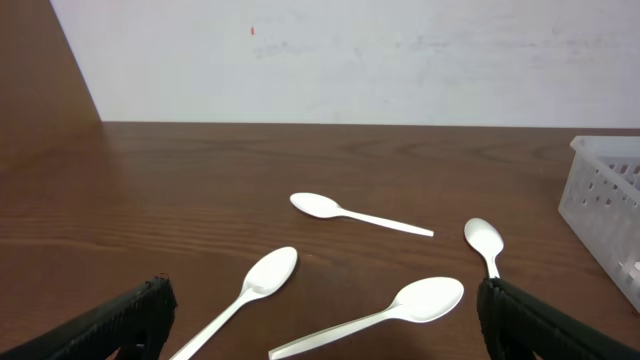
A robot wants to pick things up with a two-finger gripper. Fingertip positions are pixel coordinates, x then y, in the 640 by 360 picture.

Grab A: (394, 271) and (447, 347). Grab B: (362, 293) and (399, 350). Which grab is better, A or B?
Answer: A

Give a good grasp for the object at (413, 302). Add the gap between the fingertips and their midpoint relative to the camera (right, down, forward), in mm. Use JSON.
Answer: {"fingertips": [[384, 287], [466, 324]], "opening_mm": 72, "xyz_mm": [86, 106, 275]}

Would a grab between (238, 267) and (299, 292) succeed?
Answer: Yes

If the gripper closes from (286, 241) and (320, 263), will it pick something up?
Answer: No

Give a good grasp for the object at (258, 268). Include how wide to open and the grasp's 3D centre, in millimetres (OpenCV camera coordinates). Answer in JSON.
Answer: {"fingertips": [[243, 270], [292, 291]], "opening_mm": 56, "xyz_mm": [-52, 94, 304]}

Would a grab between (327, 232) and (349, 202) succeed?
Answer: No

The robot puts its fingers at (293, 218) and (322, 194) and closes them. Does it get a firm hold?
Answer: Yes

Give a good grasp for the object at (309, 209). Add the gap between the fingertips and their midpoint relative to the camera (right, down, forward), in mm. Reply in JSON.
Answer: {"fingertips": [[306, 224], [329, 196]], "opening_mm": 60, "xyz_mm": [-5, 35, 391]}

